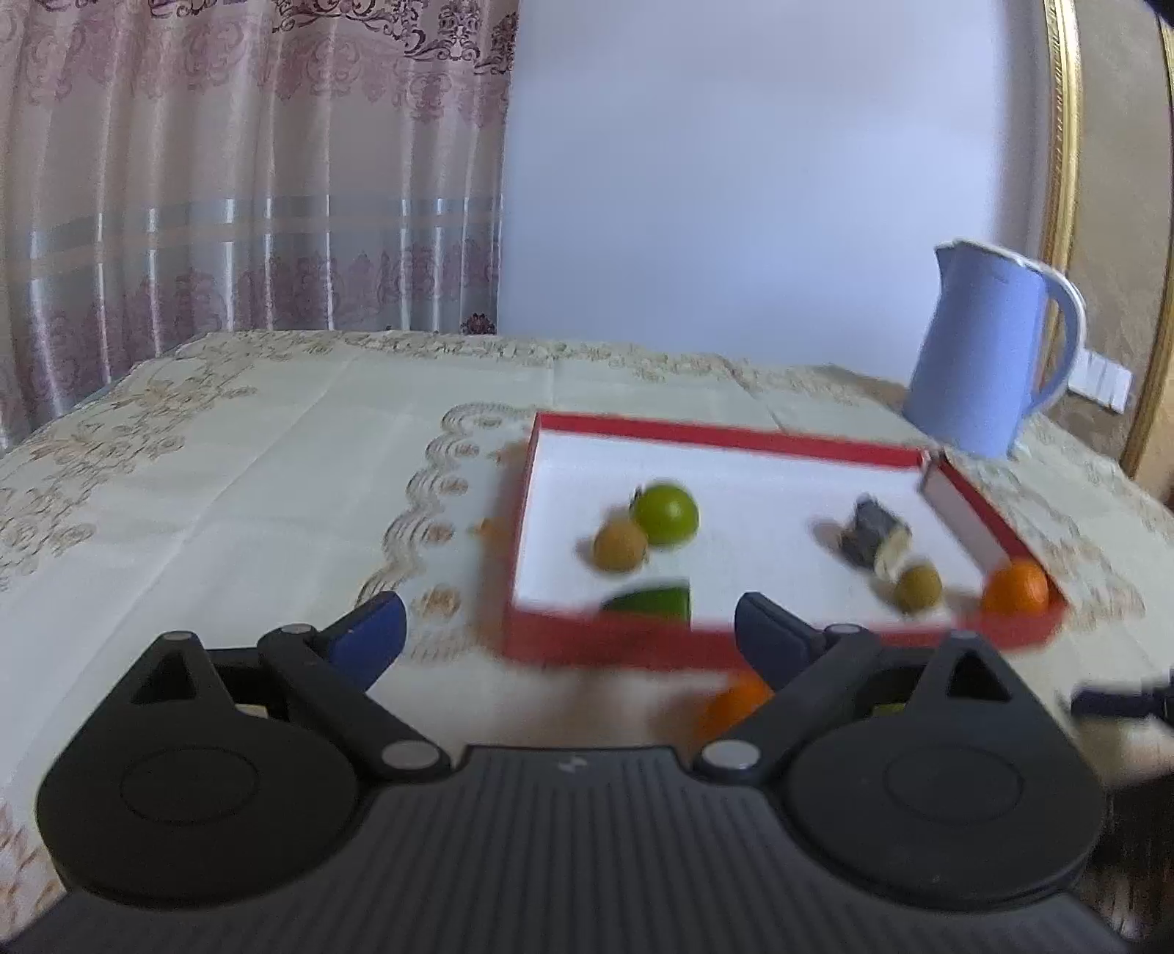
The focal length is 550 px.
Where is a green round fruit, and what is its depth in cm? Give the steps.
Pixel: (666, 514)
Edges: (647, 486), (685, 541)
Size in pixels = √((685 - 647)² + (541 - 486)²) = 67 px
Physical size ≈ 3.5 cm
Depth = focal length × physical size / size in pixels = 550 × 3.5 / 67 = 28.7 cm
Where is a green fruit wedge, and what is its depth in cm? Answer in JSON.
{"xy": [658, 601], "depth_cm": 21.3}
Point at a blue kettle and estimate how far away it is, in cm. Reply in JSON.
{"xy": [972, 389], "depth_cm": 47.9}
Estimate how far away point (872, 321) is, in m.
1.042
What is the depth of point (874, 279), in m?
0.998
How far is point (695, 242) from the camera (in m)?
1.114
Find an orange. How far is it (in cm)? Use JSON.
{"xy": [1017, 588], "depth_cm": 22.1}
